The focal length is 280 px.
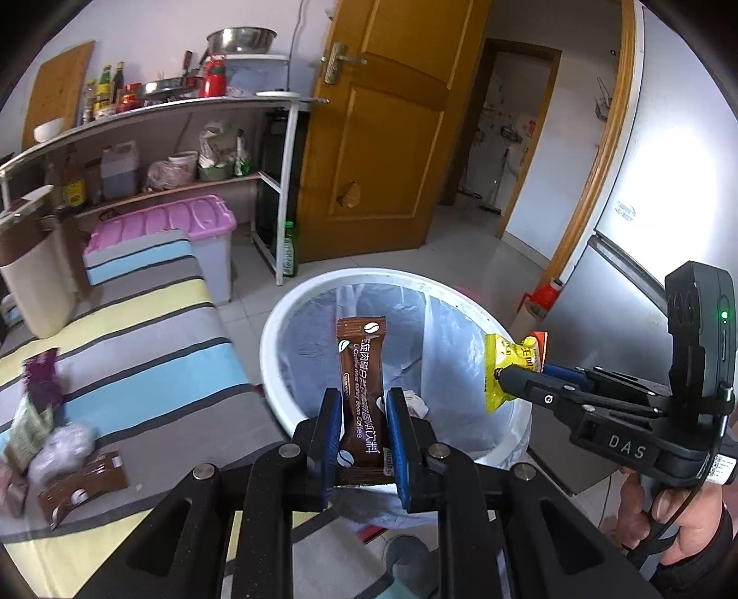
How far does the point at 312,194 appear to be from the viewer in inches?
41.89

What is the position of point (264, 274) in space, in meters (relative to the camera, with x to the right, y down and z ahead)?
(-0.434, -0.205, 1.152)

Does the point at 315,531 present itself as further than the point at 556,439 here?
No

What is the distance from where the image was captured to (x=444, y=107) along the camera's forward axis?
1044 millimetres

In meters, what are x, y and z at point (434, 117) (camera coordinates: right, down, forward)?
(0.328, -0.980, 1.070)

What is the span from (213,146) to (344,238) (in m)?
0.735

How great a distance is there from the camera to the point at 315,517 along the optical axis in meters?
0.129

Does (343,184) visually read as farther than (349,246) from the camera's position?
No

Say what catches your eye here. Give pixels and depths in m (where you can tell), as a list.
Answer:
- purple packet [42,378]
- yellow wrapper [498,369]: 0.164 m
- brown coffee sachet [362,369]: 0.120 m
- fridge [646,231]
- white trash bin [277,323]: 0.228 m

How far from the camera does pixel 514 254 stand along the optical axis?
210.7cm

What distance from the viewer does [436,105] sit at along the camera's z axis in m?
1.020

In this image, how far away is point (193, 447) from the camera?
14.0cm

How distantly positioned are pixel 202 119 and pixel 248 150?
10.99 inches

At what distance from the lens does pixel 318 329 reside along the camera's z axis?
0.302 metres

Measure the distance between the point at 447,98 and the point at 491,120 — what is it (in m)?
2.065

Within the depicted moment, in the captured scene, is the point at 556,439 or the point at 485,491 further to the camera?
the point at 556,439

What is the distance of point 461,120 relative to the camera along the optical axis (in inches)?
45.42

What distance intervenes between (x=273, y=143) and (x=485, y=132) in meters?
2.648
